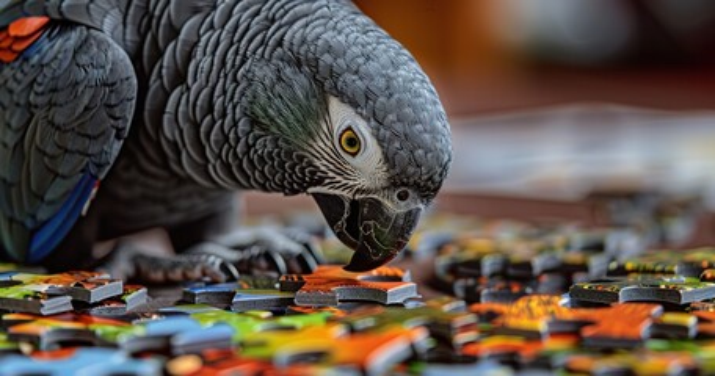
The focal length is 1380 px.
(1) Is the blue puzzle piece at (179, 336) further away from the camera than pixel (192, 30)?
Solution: no
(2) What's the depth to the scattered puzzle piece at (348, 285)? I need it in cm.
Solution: 49.0cm
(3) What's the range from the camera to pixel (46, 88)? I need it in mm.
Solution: 517mm
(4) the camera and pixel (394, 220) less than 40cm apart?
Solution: no
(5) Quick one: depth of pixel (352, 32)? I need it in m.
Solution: 0.495m
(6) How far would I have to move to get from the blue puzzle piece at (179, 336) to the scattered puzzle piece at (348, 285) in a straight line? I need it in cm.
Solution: 8.3cm
